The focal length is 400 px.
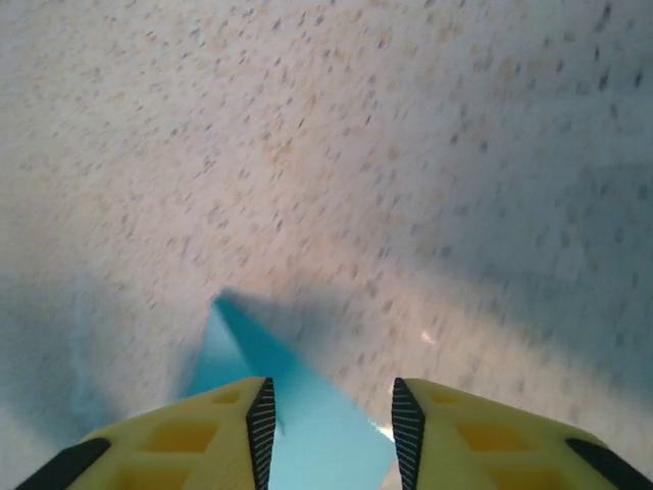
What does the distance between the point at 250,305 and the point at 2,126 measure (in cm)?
28.9

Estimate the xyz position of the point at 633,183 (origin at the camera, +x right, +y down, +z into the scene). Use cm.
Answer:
(7.0, -1.5, 9.1)

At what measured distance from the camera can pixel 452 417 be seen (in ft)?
0.227

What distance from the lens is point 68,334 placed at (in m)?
0.272

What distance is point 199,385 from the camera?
0.628 feet

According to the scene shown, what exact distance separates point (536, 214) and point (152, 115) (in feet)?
0.580

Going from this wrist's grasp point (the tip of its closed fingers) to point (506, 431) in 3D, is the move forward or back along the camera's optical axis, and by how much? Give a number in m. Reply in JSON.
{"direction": "back", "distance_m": 0.024}

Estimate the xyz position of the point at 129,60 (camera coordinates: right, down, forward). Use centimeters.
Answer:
(-10.2, -9.6, 20.2)

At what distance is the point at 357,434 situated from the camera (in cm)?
14.1

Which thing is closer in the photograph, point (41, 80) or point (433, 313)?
point (433, 313)

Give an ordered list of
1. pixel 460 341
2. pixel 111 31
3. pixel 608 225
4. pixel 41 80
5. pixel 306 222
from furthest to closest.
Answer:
pixel 41 80
pixel 111 31
pixel 306 222
pixel 460 341
pixel 608 225

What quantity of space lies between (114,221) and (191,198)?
0.071 metres

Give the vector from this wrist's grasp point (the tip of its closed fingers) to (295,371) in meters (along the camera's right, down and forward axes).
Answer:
(-0.014, 0.013, 0.062)

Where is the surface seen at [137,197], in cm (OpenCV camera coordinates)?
(-10.0, -2.7, 20.9)

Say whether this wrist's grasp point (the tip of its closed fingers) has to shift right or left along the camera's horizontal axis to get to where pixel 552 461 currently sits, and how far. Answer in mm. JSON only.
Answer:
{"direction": "right", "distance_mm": 31}

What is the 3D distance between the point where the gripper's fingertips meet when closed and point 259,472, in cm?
2.3

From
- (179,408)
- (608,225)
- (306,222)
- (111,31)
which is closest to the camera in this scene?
(179,408)

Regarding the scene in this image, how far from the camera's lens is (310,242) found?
0.478ft

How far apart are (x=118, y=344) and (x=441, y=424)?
0.722 ft

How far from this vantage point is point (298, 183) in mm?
146

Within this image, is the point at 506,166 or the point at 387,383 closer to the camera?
the point at 506,166

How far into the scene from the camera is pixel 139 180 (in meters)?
0.206

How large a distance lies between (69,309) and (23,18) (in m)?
0.199

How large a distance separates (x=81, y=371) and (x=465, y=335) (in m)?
0.260

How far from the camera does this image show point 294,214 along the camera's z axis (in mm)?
149

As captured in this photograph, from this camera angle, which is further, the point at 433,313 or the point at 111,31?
the point at 111,31

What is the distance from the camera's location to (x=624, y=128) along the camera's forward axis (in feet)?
0.298
